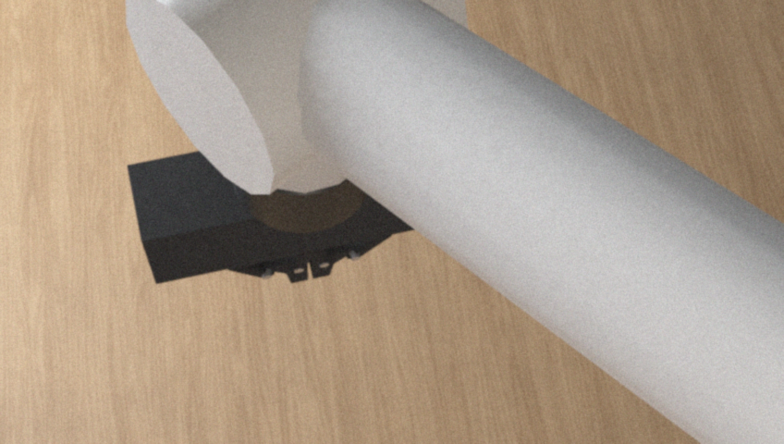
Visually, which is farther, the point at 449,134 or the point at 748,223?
the point at 449,134

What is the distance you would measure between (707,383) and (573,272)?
0.046 meters

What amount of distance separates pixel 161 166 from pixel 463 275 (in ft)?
1.806

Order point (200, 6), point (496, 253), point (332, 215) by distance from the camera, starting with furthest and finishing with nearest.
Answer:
point (332, 215), point (200, 6), point (496, 253)

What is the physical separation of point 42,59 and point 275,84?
0.828 meters

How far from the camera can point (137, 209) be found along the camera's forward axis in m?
0.564

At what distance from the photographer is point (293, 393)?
1.043 m

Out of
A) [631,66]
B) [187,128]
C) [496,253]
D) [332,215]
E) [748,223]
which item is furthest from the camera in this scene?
[631,66]

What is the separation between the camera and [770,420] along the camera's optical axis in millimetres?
332

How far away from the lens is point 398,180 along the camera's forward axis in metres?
0.405

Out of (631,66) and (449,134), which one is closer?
(449,134)

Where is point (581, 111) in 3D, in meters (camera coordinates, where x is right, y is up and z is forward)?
(0.053, 0.031, 0.390)

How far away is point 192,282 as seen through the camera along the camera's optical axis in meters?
1.090

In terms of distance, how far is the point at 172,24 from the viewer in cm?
42.8

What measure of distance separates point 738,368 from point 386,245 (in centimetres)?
77.8

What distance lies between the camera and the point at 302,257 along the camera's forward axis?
629mm

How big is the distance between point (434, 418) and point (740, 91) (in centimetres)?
40.4

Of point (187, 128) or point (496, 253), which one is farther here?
point (187, 128)

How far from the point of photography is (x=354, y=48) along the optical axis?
416 millimetres

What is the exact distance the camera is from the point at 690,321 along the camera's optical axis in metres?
0.344

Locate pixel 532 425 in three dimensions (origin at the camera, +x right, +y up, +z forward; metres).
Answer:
(0.104, -0.152, 1.032)

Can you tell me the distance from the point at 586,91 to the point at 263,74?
79.9cm

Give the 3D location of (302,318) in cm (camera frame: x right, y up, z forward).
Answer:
(-6.9, -7.5, 107.5)
